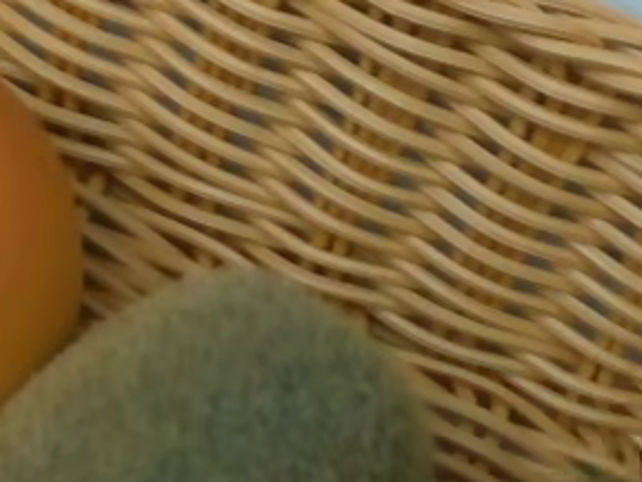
> Could you check if pixel (10, 283) is closer to the camera than 0.4m?
Yes.
> Give me the depth of pixel (521, 205).
It's about 0.213m away.
> pixel (424, 321) further than 0.4m from cam
No.
> Distance of pixel (246, 262) from the lens?
Its depth is about 0.230m.
